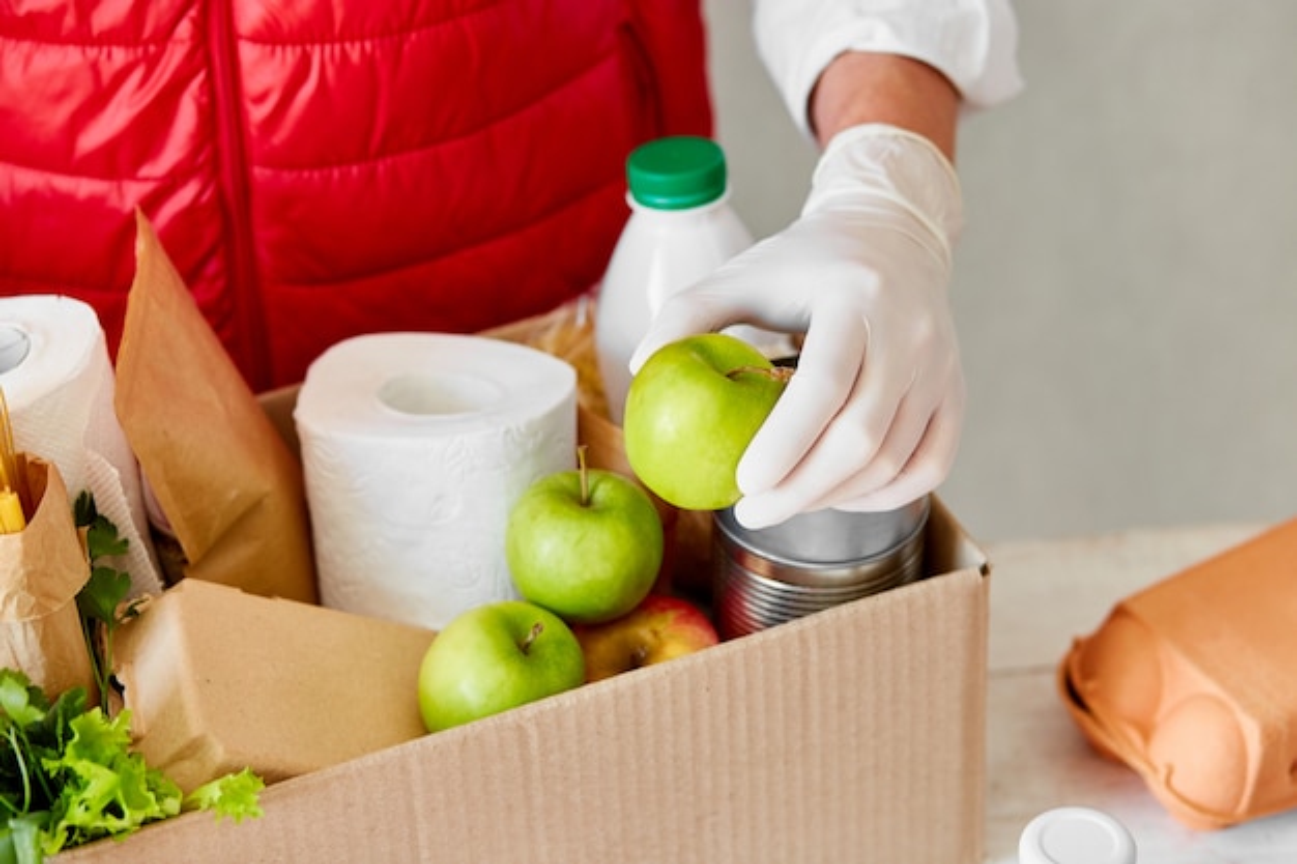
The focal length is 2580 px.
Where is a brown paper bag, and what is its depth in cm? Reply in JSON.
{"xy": [208, 442], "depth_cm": 111.8}
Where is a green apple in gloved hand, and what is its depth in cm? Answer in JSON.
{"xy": [699, 417], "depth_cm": 105.4}
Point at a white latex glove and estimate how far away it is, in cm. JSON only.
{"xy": [850, 328], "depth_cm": 110.7}
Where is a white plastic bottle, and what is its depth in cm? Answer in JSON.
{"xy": [664, 247], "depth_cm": 121.2}
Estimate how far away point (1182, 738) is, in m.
1.15
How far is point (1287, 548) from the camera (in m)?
1.22
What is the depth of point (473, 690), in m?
1.07
